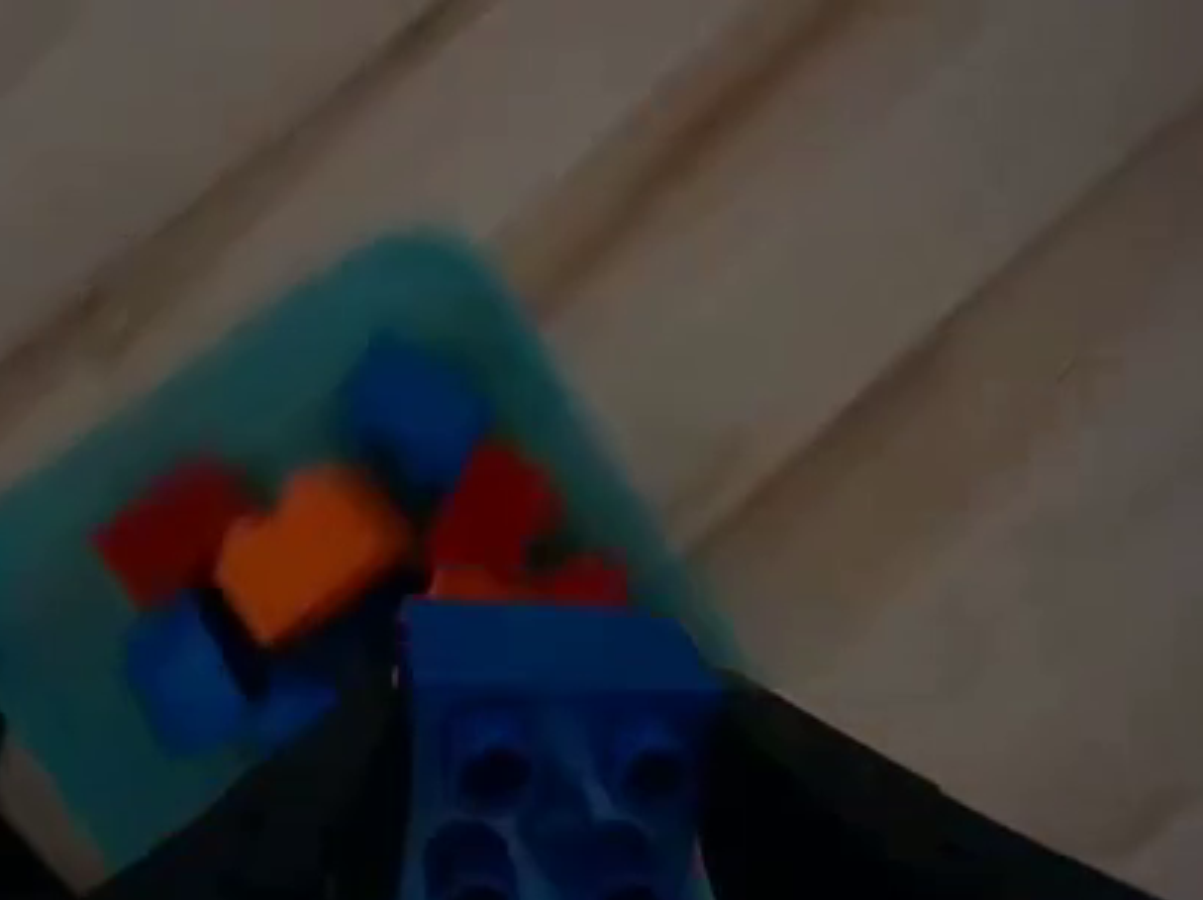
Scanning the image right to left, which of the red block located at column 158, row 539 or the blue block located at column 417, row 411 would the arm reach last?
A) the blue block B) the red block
B) the red block
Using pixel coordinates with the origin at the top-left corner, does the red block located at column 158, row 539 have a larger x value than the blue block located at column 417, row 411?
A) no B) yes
A) no
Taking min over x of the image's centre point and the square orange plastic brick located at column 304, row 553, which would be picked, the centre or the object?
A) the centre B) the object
B) the object
